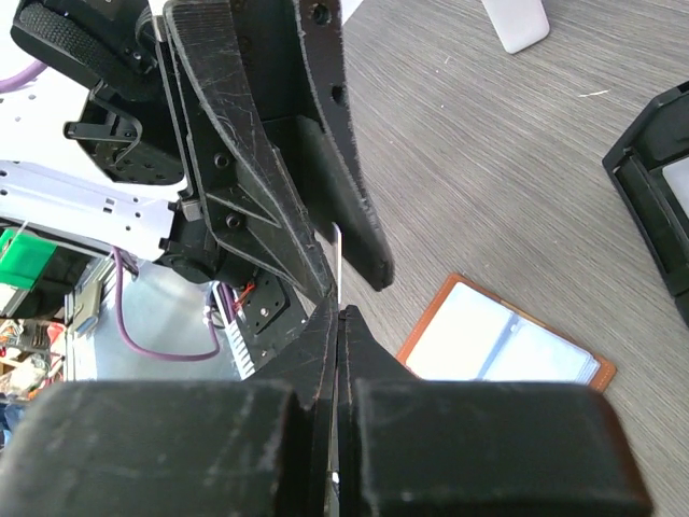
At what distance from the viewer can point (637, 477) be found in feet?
0.101

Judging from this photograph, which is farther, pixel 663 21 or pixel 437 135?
pixel 437 135

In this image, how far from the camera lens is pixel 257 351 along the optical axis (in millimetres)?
541

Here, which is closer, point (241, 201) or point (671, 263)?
point (241, 201)

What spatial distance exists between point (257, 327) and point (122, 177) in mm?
291

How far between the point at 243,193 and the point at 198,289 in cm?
52.9

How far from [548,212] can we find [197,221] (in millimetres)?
376

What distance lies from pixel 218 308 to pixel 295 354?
1.845 feet

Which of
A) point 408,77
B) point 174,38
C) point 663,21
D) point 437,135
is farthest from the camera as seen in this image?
point 408,77

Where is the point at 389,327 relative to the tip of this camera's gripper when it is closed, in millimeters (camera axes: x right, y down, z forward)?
(47, 54, 288)

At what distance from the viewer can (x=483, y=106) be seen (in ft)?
1.486

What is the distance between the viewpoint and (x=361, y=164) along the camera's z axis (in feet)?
1.771

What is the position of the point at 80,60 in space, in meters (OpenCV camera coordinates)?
(-0.135, -0.100, 0.211)

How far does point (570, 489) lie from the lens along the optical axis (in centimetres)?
3.0

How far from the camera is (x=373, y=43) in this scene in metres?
0.604

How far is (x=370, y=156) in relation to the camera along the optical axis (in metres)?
0.534

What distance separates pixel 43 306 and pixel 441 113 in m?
1.008

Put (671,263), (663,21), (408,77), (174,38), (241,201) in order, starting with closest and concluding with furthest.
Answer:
(174,38)
(241,201)
(671,263)
(663,21)
(408,77)

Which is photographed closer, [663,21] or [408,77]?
[663,21]

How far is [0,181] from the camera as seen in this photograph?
15.20 inches

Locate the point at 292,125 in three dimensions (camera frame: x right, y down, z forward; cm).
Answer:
(-2.5, -6.0, 19.2)

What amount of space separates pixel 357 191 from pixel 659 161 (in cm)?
28.6

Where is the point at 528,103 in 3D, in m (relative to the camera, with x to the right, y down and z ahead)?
(0.183, -0.155, 0.421)

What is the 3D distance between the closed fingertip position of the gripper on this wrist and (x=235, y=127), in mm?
78

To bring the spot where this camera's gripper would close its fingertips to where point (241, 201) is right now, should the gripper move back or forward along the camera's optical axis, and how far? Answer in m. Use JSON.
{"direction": "forward", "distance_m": 0.033}

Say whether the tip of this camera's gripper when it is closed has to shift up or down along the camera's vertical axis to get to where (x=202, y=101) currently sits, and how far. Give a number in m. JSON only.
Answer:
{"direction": "up", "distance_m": 0.076}

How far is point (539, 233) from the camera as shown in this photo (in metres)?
0.373
